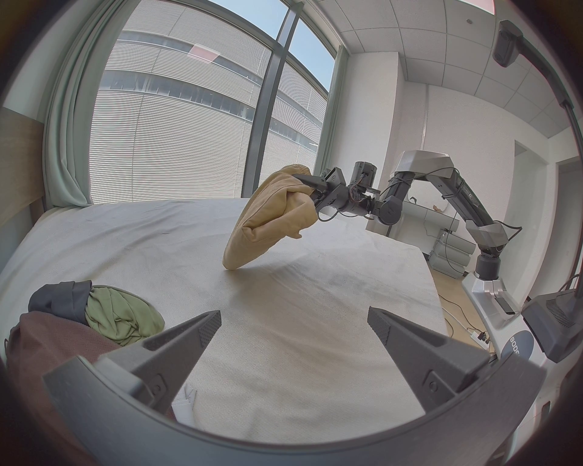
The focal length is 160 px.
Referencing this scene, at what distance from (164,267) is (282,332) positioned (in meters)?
0.302

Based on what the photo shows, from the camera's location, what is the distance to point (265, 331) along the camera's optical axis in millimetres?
238

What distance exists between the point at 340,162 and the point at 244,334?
7.217ft

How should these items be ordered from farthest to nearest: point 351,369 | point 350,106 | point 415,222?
point 415,222
point 350,106
point 351,369

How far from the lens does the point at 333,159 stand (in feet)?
6.551

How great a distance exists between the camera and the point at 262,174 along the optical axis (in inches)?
60.40

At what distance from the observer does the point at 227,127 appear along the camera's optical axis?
1136 mm

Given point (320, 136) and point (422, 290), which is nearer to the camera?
point (422, 290)

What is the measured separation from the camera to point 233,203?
1.100 meters

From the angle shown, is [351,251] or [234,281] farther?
[351,251]

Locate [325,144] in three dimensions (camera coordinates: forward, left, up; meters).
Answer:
(1.872, -0.450, 1.169)

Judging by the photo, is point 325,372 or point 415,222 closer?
point 325,372

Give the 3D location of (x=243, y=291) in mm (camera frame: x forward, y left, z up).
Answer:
(312, 100, -123)

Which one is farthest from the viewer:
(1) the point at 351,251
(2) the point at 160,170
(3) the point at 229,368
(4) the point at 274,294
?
(2) the point at 160,170

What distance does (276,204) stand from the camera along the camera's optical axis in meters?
0.232

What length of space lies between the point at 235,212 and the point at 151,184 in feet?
2.172

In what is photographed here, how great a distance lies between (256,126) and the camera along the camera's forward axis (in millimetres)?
1299

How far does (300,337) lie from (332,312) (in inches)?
3.94

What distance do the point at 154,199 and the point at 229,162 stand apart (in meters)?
0.700

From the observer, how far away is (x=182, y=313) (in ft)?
0.720

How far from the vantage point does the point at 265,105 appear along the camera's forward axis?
3.965 ft

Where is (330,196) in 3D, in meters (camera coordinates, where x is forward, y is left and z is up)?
(0.319, -0.082, 0.077)

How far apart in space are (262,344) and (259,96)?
1.820 metres
